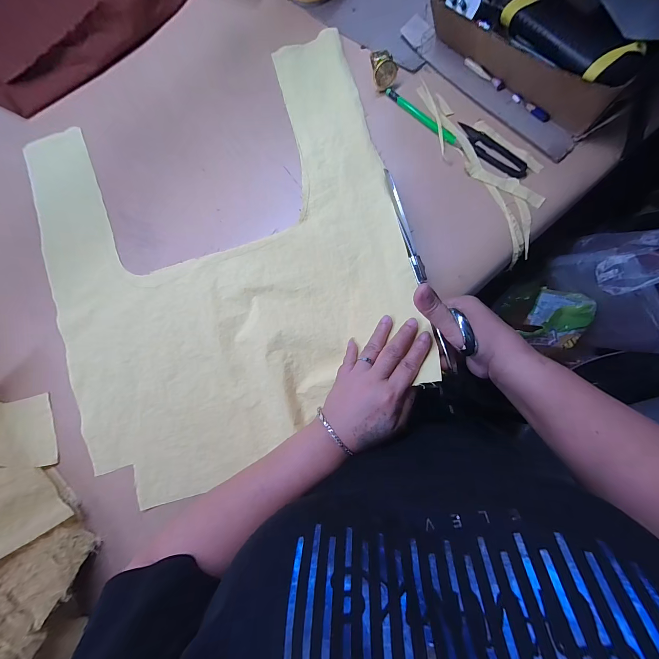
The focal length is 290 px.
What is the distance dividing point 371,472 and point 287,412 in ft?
0.44

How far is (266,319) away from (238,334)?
40 millimetres

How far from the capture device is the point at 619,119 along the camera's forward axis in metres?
0.30

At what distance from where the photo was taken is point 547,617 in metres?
0.12

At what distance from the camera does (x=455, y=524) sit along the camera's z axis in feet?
0.54

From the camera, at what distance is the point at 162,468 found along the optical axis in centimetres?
35.7

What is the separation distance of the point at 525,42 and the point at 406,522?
453 millimetres

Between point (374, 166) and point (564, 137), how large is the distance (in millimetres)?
213

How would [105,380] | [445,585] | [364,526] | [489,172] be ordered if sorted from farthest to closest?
[105,380] > [489,172] > [364,526] > [445,585]

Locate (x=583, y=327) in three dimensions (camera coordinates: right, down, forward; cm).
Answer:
(35.2, -0.2, 39.9)

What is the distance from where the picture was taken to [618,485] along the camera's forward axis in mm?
196

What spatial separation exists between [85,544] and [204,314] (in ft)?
1.01

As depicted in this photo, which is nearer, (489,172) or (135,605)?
(135,605)

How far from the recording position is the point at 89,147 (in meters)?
0.40

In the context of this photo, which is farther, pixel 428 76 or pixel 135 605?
pixel 428 76

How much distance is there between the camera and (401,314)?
12.32 inches

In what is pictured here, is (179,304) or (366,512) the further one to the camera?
(179,304)

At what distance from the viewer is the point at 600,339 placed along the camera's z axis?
399 mm

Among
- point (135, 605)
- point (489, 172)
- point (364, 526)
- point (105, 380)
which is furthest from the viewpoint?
point (105, 380)

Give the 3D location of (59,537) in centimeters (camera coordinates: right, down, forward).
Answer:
(-30.8, 23.8, 33.1)

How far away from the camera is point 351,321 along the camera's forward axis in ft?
1.11

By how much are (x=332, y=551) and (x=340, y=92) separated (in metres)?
0.47

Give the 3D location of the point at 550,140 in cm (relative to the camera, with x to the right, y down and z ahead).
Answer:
(25.0, -21.4, 32.7)
